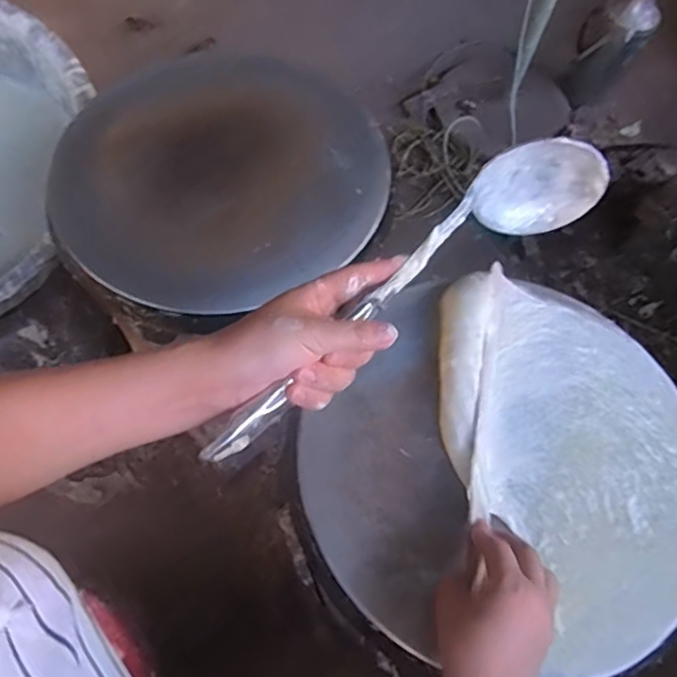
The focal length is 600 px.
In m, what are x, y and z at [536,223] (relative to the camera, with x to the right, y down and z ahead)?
(0.153, -0.088, 0.458)

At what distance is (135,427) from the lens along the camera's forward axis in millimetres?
355

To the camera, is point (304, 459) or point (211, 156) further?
point (211, 156)

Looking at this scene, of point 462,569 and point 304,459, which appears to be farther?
point 304,459

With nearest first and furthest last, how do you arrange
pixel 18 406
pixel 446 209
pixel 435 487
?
pixel 18 406 → pixel 435 487 → pixel 446 209

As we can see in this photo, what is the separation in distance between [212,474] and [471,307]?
3.030 feet

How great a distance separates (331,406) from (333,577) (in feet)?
0.480

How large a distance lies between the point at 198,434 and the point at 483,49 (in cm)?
154.7

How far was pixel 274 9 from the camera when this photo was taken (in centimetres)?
209.5

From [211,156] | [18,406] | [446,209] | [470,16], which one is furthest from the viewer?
[470,16]

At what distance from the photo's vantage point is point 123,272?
2.054ft

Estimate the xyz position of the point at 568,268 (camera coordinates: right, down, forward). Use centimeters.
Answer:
(62.5, -19.1, 162.0)

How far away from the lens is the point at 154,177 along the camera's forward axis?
2.180ft

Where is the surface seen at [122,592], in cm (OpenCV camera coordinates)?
(-45.7, 53.7, 125.9)

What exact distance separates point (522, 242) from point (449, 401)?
1135 millimetres

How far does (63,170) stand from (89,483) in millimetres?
848

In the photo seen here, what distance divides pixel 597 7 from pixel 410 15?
765 mm

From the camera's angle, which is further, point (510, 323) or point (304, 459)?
point (510, 323)

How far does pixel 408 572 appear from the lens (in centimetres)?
48.8

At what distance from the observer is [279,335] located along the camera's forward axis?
0.352m

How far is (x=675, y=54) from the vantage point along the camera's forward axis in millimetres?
1980

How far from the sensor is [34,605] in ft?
0.929

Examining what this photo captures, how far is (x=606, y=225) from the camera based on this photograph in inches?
60.51
